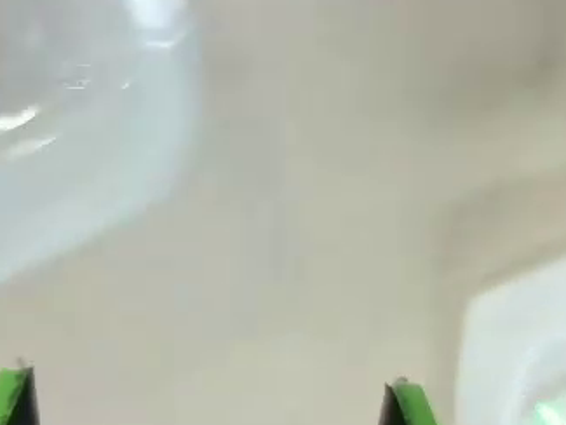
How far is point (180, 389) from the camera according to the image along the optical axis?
455 mm

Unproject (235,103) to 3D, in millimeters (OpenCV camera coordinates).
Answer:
(-28, -68, 388)

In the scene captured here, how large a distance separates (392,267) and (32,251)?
0.270m

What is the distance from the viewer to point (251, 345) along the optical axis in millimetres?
464

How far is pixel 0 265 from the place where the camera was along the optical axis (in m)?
0.365

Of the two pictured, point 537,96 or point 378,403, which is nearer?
point 537,96

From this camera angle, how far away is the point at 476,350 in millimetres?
562

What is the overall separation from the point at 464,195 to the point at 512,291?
0.126 meters

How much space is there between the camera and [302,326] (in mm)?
476

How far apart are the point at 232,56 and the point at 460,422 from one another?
0.441 meters

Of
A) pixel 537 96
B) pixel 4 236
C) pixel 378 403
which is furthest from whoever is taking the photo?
pixel 378 403

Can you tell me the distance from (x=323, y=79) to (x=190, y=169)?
0.104 metres

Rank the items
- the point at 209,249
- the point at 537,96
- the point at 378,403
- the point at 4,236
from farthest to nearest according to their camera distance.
the point at 378,403, the point at 537,96, the point at 209,249, the point at 4,236

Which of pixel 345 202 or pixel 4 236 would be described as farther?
pixel 345 202

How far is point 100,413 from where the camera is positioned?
1.429 feet

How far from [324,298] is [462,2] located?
0.789 feet

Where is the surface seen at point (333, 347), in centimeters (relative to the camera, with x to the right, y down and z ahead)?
(4.2, 10.7, 49.8)

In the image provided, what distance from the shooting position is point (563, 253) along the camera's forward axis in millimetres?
573

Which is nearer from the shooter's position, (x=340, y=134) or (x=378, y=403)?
(x=340, y=134)

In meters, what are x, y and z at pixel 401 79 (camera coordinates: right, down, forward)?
(0.084, -0.092, 0.429)

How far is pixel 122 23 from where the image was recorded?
34.2 centimetres

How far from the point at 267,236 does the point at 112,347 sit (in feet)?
0.435

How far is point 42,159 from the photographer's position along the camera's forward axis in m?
0.353
